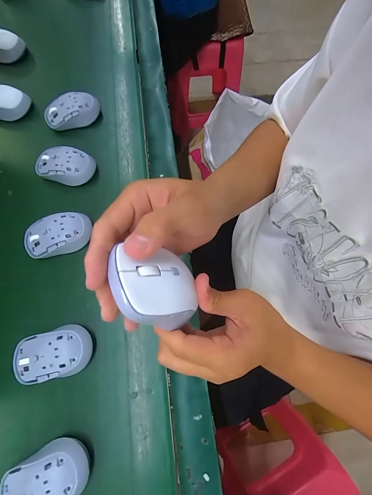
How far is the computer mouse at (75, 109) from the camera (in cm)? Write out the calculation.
Edges: (44, 115), (100, 106)
Physical span ≈ 10.5 cm
Span in the image = √((100 - 44)² + (115 - 106)²) = 57 px
Focal length ≈ 230 px
Depth = focal length · physical span / span in the image = 230 · 10.5 / 57 = 42.4 cm
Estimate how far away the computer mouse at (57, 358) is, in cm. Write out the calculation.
Edges: (12, 364), (93, 344)
Physical span ≈ 10.9 cm
Span in the image = √((93 - 12)² + (364 - 344)²) = 83 px
Depth = focal length · physical span / span in the image = 230 · 10.9 / 83 = 30.2 cm
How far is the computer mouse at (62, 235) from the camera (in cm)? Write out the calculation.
Edges: (24, 241), (92, 227)
Physical span ≈ 10.6 cm
Span in the image = √((92 - 24)² + (241 - 227)²) = 69 px
Depth = focal length · physical span / span in the image = 230 · 10.6 / 69 = 35.3 cm
